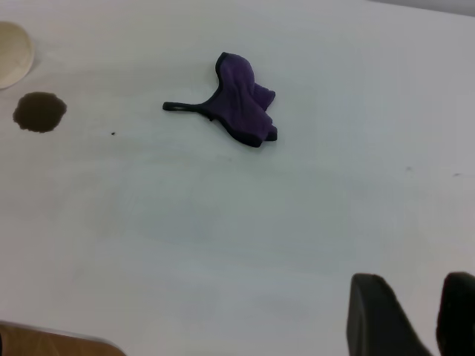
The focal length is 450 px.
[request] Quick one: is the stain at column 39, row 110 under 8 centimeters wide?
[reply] yes
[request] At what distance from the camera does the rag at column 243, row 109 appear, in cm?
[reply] 58.5
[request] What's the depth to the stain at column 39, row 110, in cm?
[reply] 58.8
